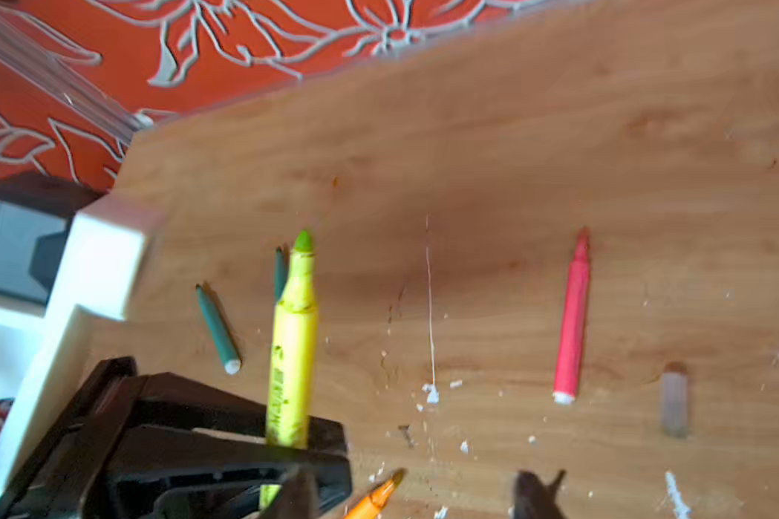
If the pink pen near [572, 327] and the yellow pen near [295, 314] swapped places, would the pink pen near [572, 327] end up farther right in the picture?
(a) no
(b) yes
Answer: a
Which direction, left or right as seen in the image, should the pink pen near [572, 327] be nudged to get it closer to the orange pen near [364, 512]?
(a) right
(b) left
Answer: b
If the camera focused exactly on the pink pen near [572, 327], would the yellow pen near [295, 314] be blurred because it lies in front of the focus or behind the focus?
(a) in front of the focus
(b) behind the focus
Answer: a
